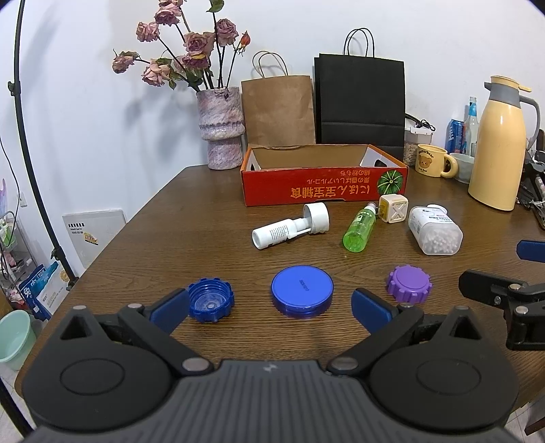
From the viewpoint of this photo, the white spray bottle at (290,229) is 14.2 in away.
In terms of distance to the camera, between the red box at (324,181) and point (444,182) the larger belongs to point (444,182).
The segment joining the tabletop at (204,231) and the white spray bottle at (290,229) has a length of 5.9 in.
From the viewpoint of this photo, the tabletop at (204,231) is 16.4 in away.
In the depth comparison of point (220,352) and the ridged blue cap at (211,299), the closer one is point (220,352).
Given point (255,184) and point (386,208), the farther one from the lens is point (255,184).
Of point (400,176) and point (319,134), the camera is closer to point (400,176).
